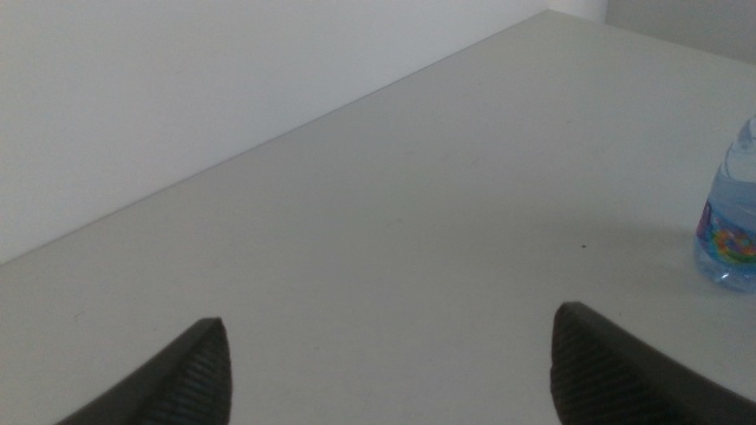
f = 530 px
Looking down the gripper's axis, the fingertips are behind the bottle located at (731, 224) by 21 cm.
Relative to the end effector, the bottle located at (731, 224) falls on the right.
